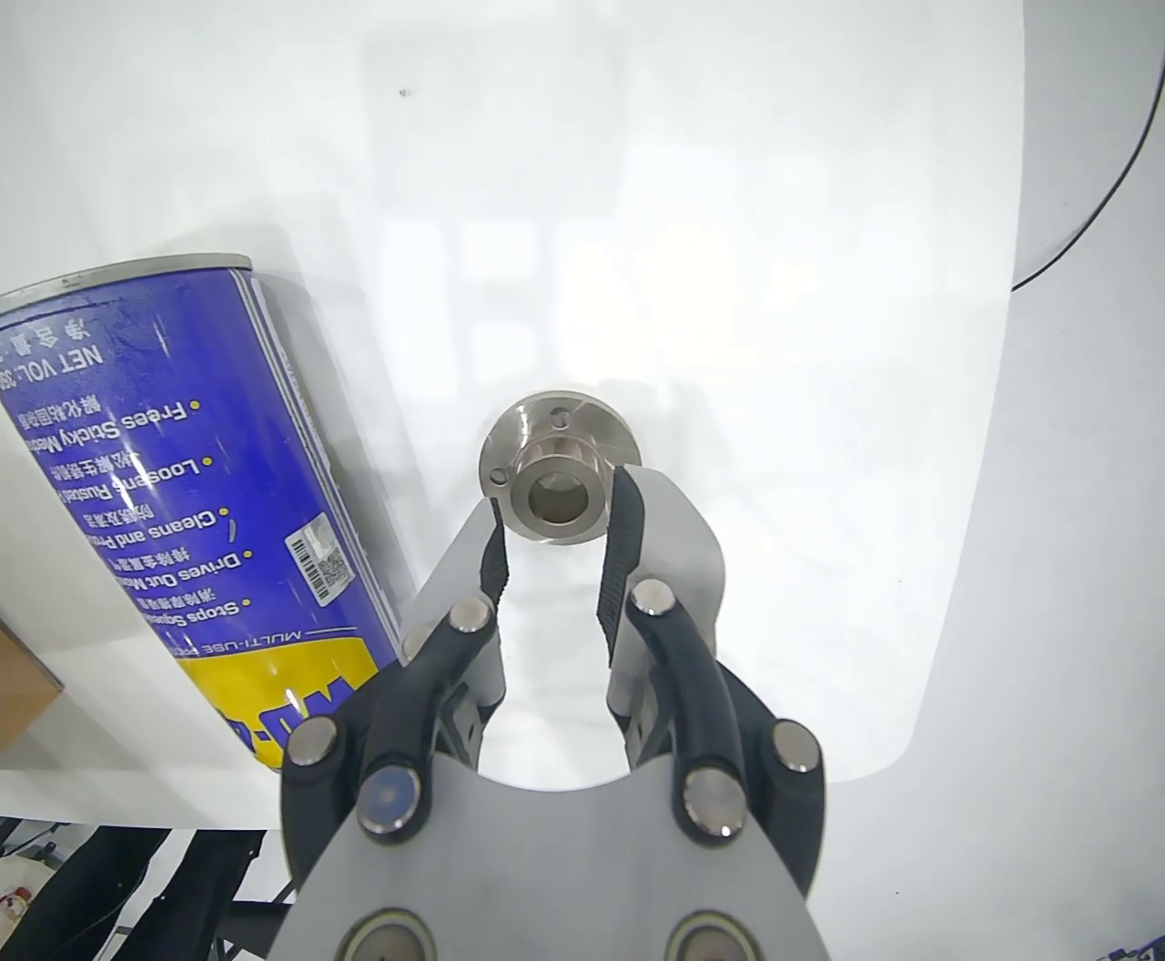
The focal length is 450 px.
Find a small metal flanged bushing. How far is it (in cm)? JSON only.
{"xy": [555, 453], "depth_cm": 13.0}
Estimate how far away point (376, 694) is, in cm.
7.7
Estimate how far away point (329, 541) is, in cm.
13.3
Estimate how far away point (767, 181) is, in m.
0.118
